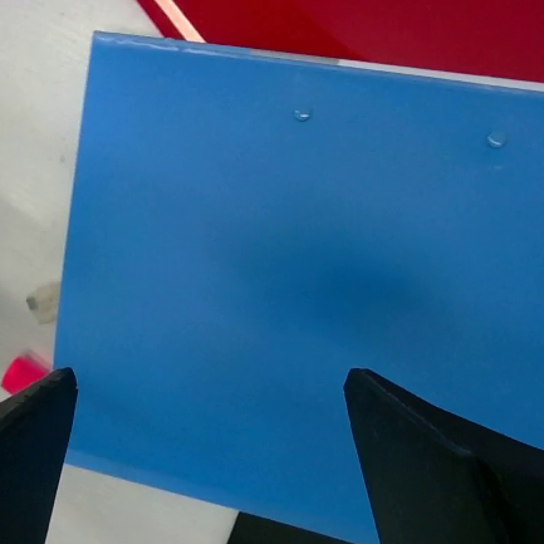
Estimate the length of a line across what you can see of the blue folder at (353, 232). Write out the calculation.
Actual size ≈ 24.0 cm
Edges: (316, 530), (374, 70)
Size in the image = √((374 - 316)² + (530 - 70)²) = 464 px
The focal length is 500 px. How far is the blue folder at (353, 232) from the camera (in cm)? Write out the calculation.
Distance = focal length × actual size / size in the image = 500 × 24.0 / 464 = 25.9 cm
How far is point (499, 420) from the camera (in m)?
0.24
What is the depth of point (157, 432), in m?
0.28
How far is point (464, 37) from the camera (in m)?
0.23
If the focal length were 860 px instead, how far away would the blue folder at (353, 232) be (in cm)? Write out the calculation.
Distance = focal length × actual size / size in the image = 860 × 24.0 / 464 = 44.5 cm
